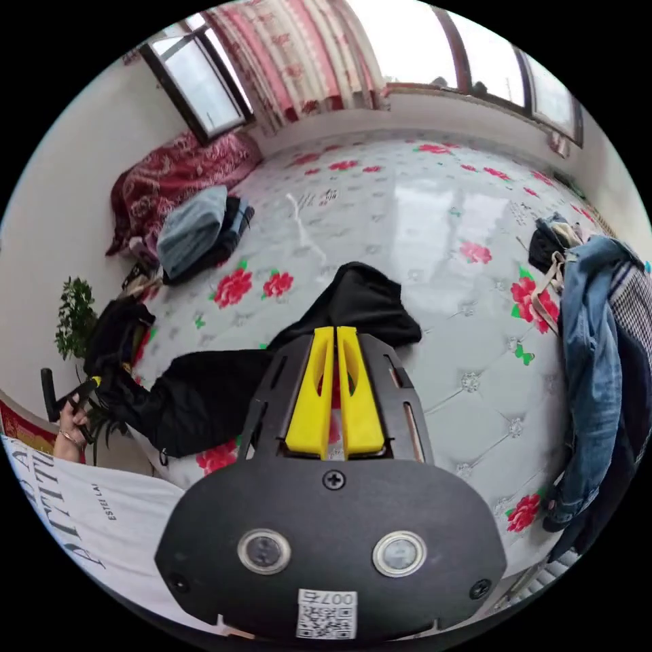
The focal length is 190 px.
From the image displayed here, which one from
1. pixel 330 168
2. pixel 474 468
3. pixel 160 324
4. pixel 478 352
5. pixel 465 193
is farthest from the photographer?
pixel 330 168

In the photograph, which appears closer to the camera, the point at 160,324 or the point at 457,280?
the point at 457,280

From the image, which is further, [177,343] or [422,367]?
[177,343]

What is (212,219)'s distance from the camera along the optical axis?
1.607 ft

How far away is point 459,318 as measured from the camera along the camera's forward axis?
313 millimetres

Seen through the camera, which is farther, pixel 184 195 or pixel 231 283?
pixel 184 195

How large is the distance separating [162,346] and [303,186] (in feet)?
2.945

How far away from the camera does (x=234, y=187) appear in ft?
3.551

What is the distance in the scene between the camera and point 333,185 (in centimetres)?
65.8

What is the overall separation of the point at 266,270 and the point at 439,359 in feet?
1.592

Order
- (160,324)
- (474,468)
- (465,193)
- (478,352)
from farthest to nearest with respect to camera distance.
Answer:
(160,324) → (465,193) → (478,352) → (474,468)

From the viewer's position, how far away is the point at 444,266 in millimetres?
367

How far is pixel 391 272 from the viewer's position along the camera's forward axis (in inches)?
15.56

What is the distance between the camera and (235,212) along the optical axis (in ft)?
1.955

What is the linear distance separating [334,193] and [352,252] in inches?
15.09

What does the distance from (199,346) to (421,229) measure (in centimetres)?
69.2

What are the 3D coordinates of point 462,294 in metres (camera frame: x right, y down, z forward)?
(0.284, -0.079, 0.330)

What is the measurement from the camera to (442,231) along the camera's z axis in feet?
1.346

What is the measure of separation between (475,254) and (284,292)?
48.6cm

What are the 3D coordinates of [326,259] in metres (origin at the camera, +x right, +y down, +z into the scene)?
(0.002, -0.186, 0.466)

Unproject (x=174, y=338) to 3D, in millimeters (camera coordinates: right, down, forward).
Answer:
(-517, 20, 528)

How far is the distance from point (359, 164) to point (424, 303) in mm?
856

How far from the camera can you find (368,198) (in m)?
0.550
